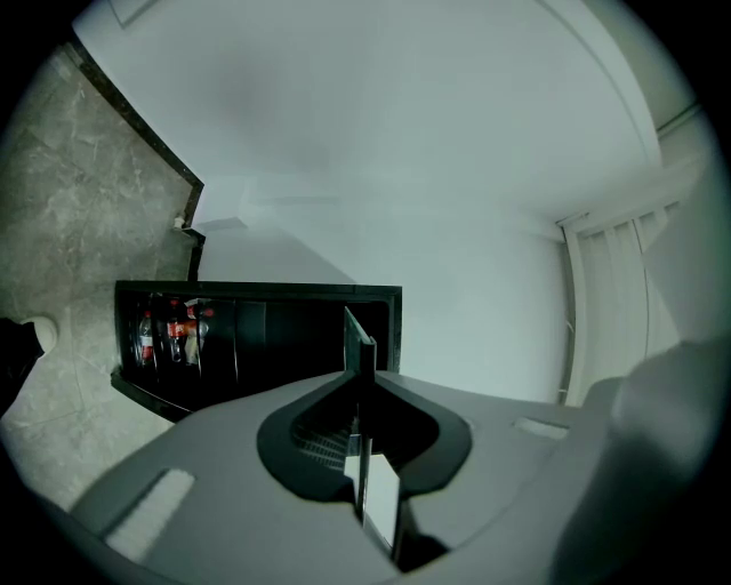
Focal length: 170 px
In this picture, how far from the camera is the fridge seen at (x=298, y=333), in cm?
65.0 centimetres from the camera.
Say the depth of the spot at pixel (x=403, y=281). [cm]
Approximately 81.8 centimetres.
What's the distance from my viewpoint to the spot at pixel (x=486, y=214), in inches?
I'd say 35.1 inches.
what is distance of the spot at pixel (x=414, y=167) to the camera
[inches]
The camera is 28.4 inches from the spot at pixel (x=414, y=167).
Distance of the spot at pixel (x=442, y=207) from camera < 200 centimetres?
yes
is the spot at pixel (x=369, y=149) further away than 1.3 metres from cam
no
